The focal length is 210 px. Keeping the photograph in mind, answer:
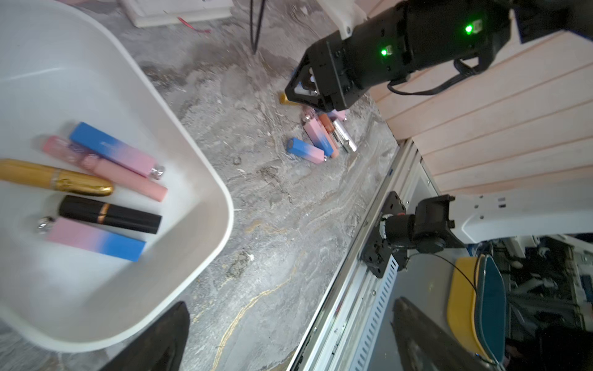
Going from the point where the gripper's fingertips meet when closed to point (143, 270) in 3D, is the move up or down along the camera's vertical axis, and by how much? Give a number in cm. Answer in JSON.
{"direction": "down", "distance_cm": 2.9}

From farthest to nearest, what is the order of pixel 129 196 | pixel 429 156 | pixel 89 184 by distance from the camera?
pixel 429 156 → pixel 129 196 → pixel 89 184

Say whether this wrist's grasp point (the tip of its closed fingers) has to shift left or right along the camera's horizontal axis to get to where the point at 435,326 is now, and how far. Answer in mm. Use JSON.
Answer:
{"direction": "right", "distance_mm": 52}

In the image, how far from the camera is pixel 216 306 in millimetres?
257

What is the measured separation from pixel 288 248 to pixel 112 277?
0.213 metres

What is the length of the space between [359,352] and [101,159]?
18.39 inches

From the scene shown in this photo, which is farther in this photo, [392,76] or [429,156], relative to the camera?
[429,156]

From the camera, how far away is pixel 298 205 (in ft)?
1.160

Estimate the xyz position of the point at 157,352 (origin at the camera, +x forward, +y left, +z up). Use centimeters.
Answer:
(7.0, 4.5, -5.1)

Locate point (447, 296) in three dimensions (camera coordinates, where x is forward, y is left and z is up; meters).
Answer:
(0.591, -0.449, -0.284)

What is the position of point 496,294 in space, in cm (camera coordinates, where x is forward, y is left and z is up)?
(60.3, -60.0, -28.4)

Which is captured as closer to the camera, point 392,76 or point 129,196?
point 392,76

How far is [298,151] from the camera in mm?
352

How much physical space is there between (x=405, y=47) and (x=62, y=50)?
0.311 m

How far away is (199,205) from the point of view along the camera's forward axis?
254 millimetres

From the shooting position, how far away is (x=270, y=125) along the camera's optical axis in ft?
1.140

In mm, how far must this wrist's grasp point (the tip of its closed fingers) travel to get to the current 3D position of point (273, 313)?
234

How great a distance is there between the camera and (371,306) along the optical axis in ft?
1.341

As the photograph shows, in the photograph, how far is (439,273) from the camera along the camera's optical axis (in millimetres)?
588

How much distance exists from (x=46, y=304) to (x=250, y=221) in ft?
0.656

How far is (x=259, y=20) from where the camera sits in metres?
0.366

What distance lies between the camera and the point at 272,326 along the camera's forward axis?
0.964ft

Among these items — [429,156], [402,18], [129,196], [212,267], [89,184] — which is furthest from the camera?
[429,156]

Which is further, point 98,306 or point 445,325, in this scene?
point 445,325

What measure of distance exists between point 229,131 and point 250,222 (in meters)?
0.128

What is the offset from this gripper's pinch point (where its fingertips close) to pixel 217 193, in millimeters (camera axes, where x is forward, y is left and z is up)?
(129, 79, 47)

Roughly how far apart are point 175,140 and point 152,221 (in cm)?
8.3
